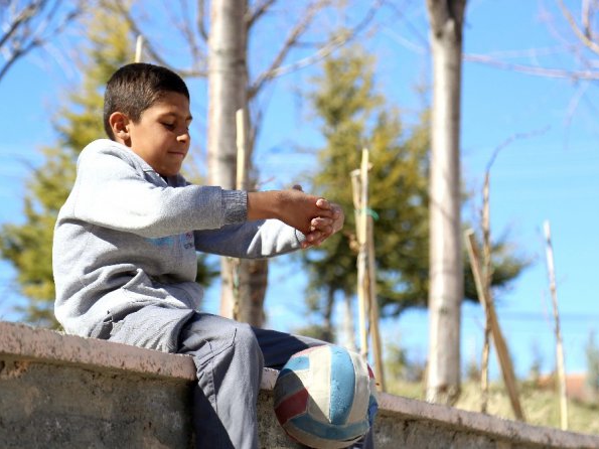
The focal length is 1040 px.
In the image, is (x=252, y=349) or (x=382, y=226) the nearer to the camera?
(x=252, y=349)

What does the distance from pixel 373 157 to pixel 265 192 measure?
19.0m

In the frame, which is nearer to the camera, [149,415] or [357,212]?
[149,415]

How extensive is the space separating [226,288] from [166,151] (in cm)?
272

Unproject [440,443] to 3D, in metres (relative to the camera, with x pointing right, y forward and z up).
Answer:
(0.56, 4.13, -0.87)

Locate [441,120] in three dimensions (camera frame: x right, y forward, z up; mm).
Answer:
(1092, 7976, 801)

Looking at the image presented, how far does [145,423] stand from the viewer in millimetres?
2654

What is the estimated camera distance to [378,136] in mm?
21243

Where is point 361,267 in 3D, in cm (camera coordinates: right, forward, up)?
(32, 534, -22)

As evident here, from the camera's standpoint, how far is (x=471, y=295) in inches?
870

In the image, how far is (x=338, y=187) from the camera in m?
21.8

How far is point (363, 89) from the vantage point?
75.5 ft

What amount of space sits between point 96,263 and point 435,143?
17.8 ft

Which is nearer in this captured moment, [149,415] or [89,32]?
[149,415]

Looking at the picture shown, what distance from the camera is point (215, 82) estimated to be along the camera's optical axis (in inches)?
232

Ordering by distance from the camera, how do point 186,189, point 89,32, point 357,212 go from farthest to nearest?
1. point 89,32
2. point 357,212
3. point 186,189

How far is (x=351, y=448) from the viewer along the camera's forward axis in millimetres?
2927

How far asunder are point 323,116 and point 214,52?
17065 mm

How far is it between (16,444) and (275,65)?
807 cm

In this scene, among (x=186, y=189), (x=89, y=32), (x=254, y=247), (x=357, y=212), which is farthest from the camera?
(x=89, y=32)

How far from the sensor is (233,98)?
584 centimetres

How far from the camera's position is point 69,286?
9.20 ft

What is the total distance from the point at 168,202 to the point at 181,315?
315mm
